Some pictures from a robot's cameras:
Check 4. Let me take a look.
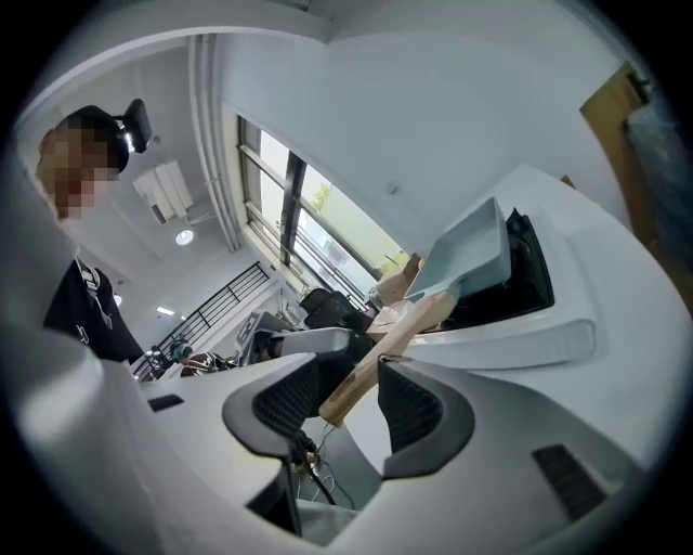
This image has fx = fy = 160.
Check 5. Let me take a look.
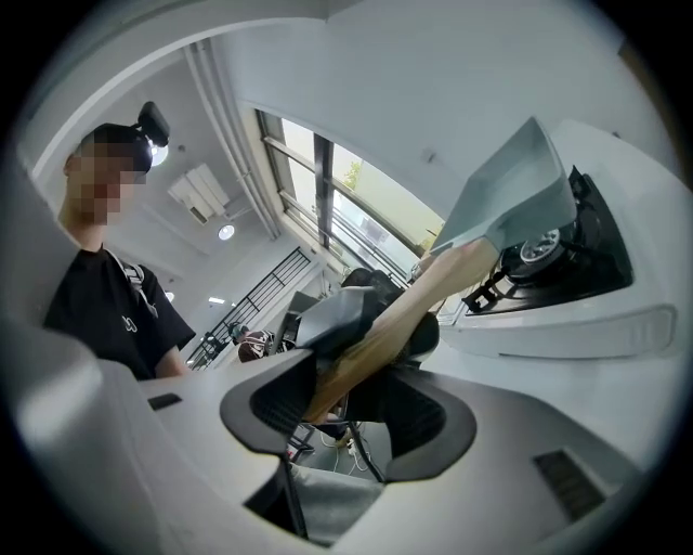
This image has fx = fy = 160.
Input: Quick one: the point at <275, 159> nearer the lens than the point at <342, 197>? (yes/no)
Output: no
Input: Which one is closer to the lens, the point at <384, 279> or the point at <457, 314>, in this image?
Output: point at <457, 314>
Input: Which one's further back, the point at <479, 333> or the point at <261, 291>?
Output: point at <261, 291>
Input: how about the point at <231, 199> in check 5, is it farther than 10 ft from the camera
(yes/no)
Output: yes
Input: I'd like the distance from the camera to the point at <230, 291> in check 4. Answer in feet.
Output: 15.8
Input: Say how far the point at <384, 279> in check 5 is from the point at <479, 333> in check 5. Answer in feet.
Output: 4.2
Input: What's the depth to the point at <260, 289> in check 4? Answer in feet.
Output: 17.1
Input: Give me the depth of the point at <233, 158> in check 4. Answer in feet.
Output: 9.0
